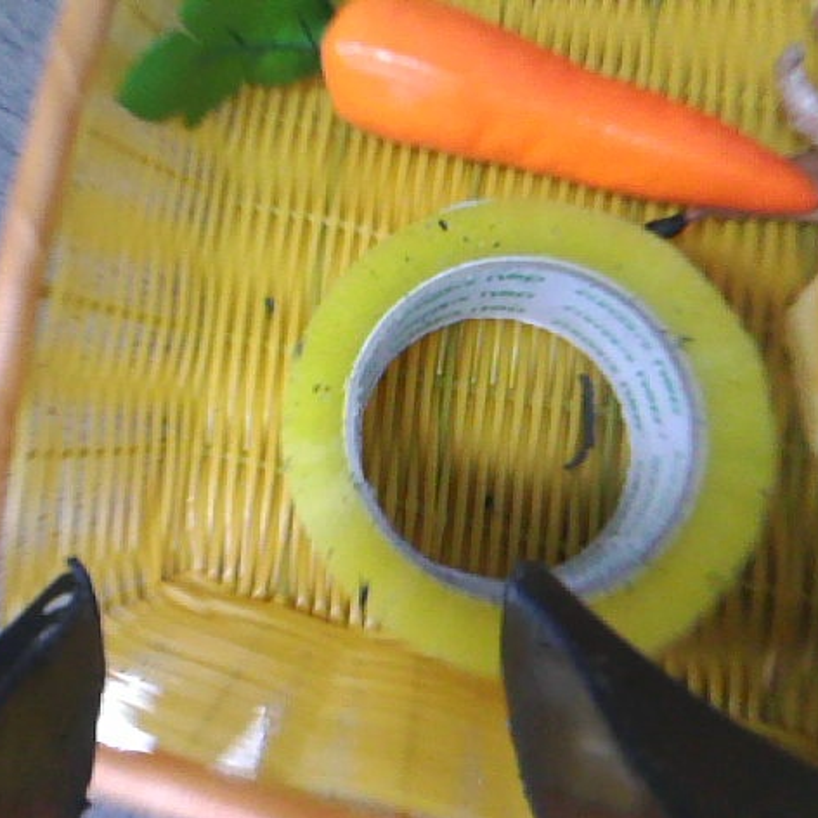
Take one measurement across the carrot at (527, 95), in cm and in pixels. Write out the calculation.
True span ~ 12.7 cm
Edge pixels: (322, 49), (771, 151)
Apparent span = sqrt((771 - 322)**2 + (151 - 49)**2) = 460 px
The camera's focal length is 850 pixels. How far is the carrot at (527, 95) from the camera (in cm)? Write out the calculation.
Distance from the camera = focal length * true span / apparent span = 850 * 12.7 / 460 = 23.5 cm
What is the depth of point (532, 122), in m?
0.239
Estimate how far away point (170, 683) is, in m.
0.205
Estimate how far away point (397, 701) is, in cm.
20.8
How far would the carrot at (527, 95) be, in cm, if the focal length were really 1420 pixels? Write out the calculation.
Distance from the camera = focal length * true span / apparent span = 1420 * 12.7 / 460 = 39.2 cm
